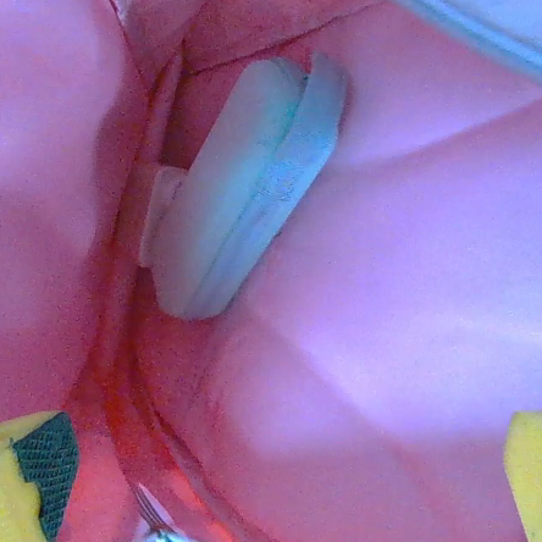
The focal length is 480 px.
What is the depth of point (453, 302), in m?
0.190
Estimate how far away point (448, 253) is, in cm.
19.5
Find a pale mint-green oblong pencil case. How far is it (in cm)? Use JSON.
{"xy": [245, 188], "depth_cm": 26.3}
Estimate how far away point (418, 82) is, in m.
0.217
